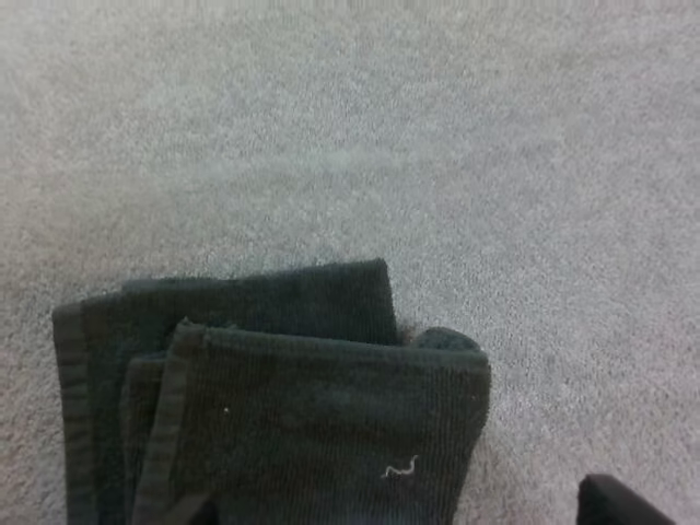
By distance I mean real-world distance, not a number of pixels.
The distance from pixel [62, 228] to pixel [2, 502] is 136 millimeters.
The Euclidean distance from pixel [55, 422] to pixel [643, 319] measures 299 millimeters.
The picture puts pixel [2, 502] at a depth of 315 millimeters.
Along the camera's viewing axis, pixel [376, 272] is 310 millimeters out.
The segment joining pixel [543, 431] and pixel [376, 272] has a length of 120 millimeters.
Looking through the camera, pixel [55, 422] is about 315 millimeters away.
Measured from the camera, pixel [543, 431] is 338 millimeters away.
